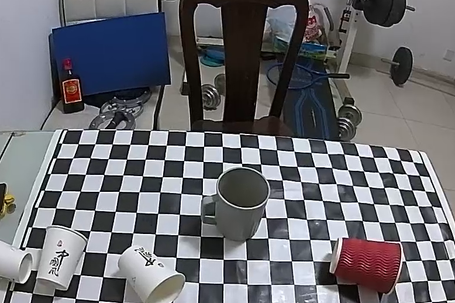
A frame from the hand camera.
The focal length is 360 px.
Measured across, the white paper cup at pixel (157, 282) comes to 57 millimeters.
Out of the red ribbed paper cup at pixel (368, 264) and the grey mug, the one further from the camera is the grey mug.
Between the bottle at pixel (72, 103) and the white paper cup at pixel (157, 282), the nearer to the camera turns out to be the white paper cup.
